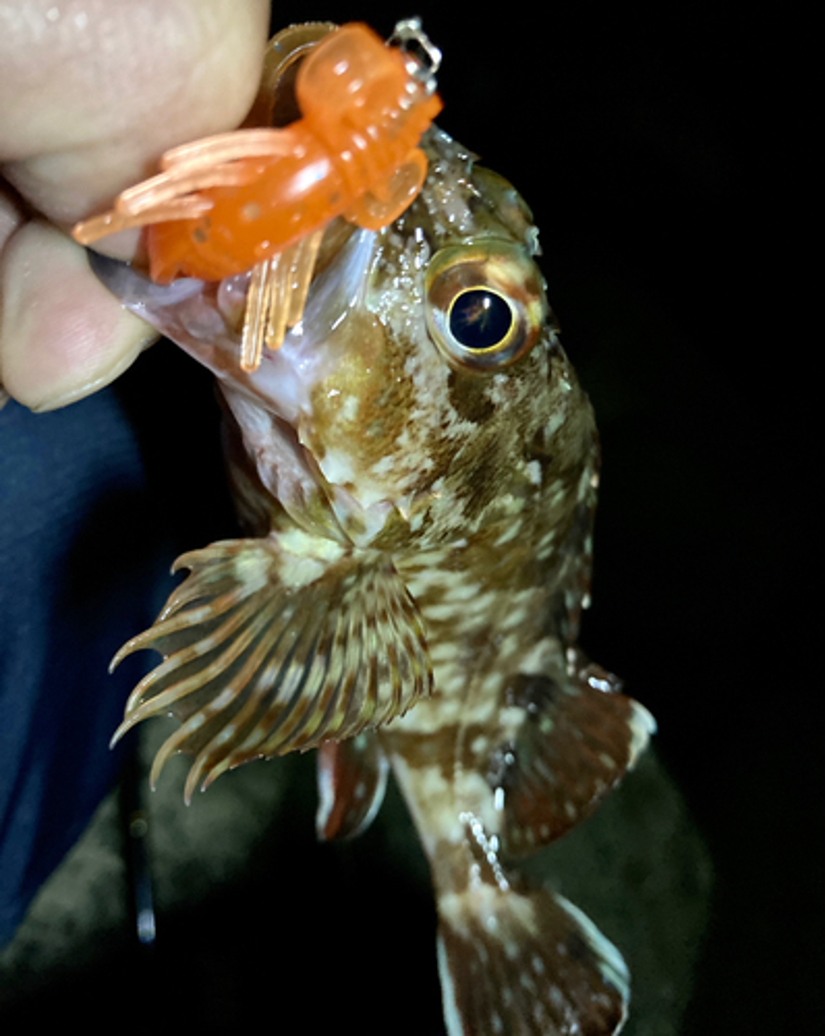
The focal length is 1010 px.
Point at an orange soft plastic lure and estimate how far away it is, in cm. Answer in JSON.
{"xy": [289, 179], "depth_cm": 10.5}
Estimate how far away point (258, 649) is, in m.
0.151
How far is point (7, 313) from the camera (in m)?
0.135
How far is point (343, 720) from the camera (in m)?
0.152
